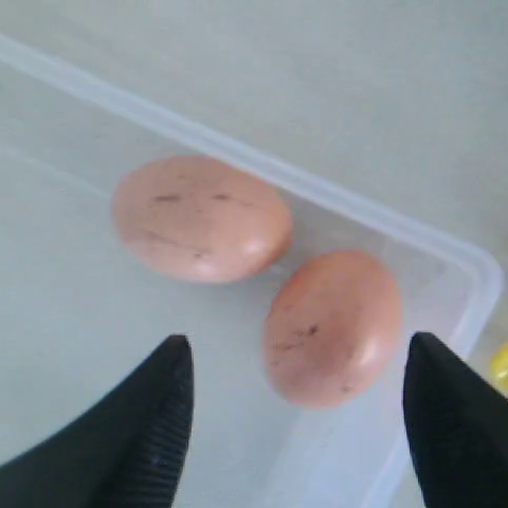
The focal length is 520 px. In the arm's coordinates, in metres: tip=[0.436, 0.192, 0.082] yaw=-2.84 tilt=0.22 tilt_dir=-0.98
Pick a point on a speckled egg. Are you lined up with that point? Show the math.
Speckled egg: pixel (332, 327)
Where the gripper would land: (306, 317)
Error right in the image ≈ 0.008 m
Error up in the image ≈ -0.002 m
Image right, in the arm's axes = (cos(yaw), sin(yaw)) = (cos(-2.84), sin(-2.84)) = (-0.955, -0.297)
Image up, in the arm's axes = (-sin(yaw), cos(yaw)) = (0.297, -0.955)
Move = error right × image right + error up × image up = 0.008 × (-0.955, -0.297) + (-0.002) × (0.297, -0.955) = (-0.008, 0.000) m
New position = tip + move = (0.436, 0.192) + (-0.008, 0.000) = (0.428, 0.192) m
Length of the move = √((-0.008)² + 0.000²) = 0.008 m
Lined up (within 0.02 m)? 0.008 < 0.02, so yes
